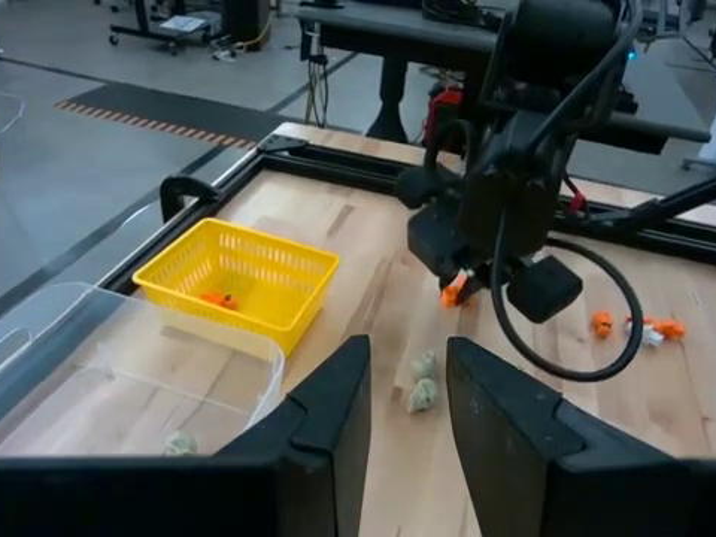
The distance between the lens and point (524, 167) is 0.3 meters.
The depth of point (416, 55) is 0.9 meters.
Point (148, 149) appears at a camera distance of 2.7 meters.
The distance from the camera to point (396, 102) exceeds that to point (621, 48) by 2.5 meters.
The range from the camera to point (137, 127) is 3.0 meters.
